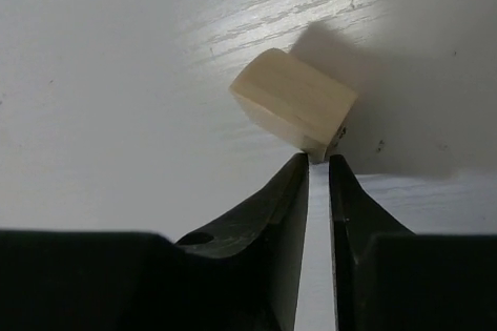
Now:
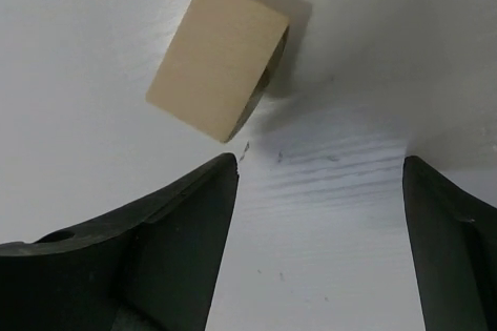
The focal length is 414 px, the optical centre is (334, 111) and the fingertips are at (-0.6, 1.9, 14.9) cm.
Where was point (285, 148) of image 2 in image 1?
[384, 137]
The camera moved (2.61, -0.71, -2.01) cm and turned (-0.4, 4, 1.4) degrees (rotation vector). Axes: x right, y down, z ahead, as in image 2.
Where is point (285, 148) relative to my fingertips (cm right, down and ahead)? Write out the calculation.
In image 1: (384, 137)
Lens distortion: small
Corrected for the turn = (384, 137) rotated by (0.4, -4, -1.4) degrees = (355, 133)
Disparity in x = 355 - 285 = 70 px
Pixels from centre = 355 - 334 = 21 px
Depth = (focal length * move right - pixels from centre * move ahead) / disparity = (414 * 2.61 - 21 * (-2.01)) / 70 = (1080.54 - (-42.21)) / 70 = 1122.75 / 70 = 16.0 cm
Right of the camera = (x - centre x) * depth / focal length = (285 - 334) * 16.0 / 414 = -1.9 cm
Down from the camera = (y - centre y) * depth / focal length = (148 - 111) * 16.0 / 414 = 1.4 cm
Offset = (right, down, depth) - fingertips = (-1.9, 1.4, 16.0) - (-0.6, 1.9, 14.9) = (-1.3, -0.5, 1.1) cm
If I closed now, would that point be between the fingertips? maybe
